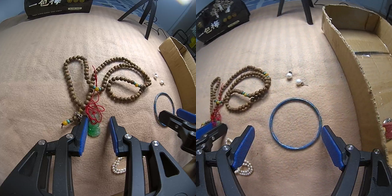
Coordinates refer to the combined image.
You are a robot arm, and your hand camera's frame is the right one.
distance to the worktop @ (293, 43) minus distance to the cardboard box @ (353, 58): 9.8 centimetres.
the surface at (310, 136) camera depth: 12.7 centimetres.
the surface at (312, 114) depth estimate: 13.6 centimetres.
